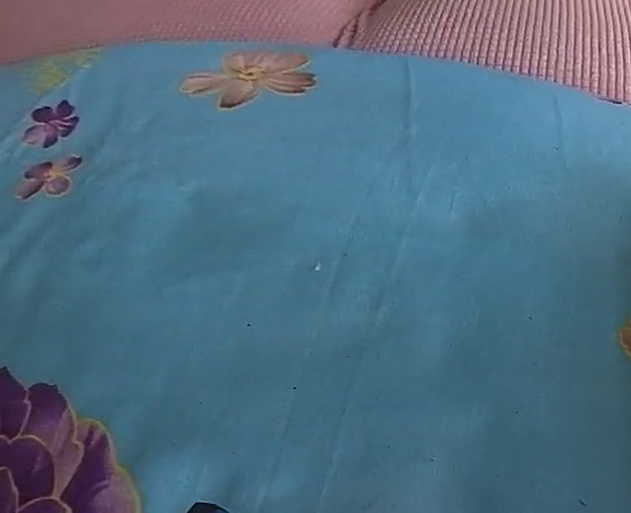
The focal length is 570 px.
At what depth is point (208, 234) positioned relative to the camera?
10.18 inches

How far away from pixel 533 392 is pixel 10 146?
0.342m

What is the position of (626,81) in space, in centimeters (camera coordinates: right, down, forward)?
(22.8, -14.4, 37.9)

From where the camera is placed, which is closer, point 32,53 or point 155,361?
point 155,361

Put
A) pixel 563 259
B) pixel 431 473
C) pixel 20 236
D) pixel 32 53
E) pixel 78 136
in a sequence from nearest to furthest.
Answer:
pixel 431 473
pixel 563 259
pixel 20 236
pixel 78 136
pixel 32 53

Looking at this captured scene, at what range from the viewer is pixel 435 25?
44.6 centimetres

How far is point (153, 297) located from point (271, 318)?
54 millimetres

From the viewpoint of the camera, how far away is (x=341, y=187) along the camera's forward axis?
27.5 centimetres

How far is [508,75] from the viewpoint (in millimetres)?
350

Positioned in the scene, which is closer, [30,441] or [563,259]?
[30,441]

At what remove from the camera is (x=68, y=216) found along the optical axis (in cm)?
28.0

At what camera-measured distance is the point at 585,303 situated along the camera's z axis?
8.43 inches

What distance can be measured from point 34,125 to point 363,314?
274mm

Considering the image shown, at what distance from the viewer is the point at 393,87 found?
341 millimetres

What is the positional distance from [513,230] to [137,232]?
175mm

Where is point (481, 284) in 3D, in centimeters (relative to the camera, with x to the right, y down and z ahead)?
(6.8, 1.1, 22.6)

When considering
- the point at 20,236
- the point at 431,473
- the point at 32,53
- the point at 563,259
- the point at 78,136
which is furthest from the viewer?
the point at 32,53

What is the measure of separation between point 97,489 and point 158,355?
5.7 centimetres

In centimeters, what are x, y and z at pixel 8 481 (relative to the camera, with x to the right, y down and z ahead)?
(-11.7, 7.3, 17.5)

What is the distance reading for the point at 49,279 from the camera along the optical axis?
0.248 meters

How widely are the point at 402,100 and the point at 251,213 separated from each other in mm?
124

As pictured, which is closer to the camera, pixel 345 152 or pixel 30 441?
pixel 30 441

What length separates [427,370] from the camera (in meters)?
0.198
